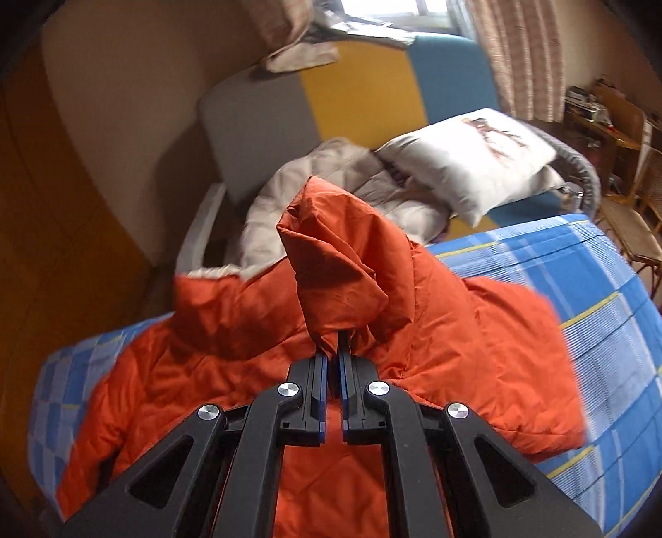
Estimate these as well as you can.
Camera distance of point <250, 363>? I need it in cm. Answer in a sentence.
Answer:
The depth of point <250, 363> is 26.7 cm.
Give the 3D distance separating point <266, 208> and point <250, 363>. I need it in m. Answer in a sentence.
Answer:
The distance from point <266, 208> to point <250, 363> is 0.491 m.
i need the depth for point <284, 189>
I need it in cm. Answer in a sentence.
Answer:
Along the camera's viewing axis, point <284, 189> is 66.0 cm out.
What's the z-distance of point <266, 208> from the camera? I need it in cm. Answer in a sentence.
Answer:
The z-distance from the camera to point <266, 208> is 66.0 cm.
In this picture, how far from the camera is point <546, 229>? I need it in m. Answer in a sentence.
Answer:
In camera coordinates, point <546, 229> has a depth of 0.309 m.
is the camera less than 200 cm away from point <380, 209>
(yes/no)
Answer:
Yes
